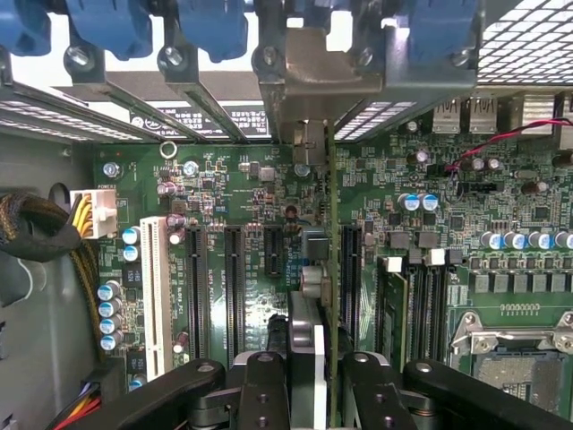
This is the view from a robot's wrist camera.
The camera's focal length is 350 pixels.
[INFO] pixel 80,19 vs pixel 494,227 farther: Pixel 494,227.
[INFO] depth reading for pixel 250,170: 18 centimetres.
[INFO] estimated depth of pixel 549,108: 16 centimetres.
